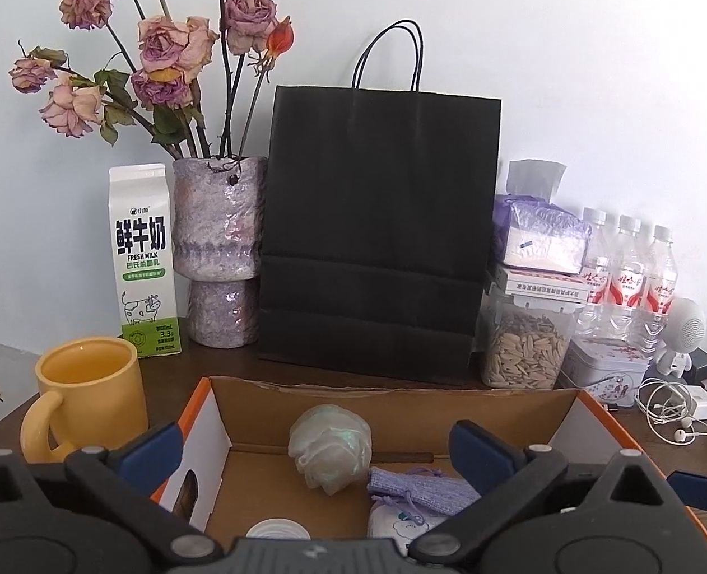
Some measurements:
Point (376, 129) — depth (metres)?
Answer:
0.431 m
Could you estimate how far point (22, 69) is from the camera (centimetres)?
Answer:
35.0 cm
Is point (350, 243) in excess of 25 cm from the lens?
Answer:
yes
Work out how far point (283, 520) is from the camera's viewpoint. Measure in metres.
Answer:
0.236 m
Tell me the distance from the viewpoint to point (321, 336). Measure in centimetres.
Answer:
48.6 cm
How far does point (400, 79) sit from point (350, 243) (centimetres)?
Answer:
23.6 cm
